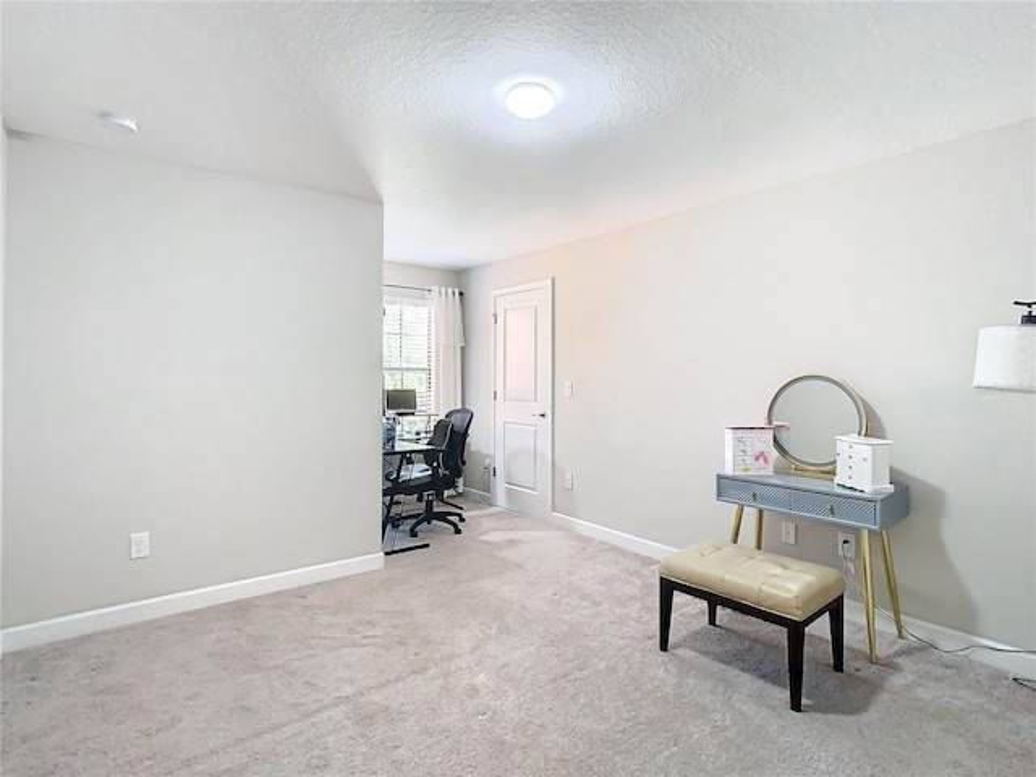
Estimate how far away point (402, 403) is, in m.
5.371
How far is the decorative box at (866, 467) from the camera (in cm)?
259.8
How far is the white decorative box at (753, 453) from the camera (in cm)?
301.6
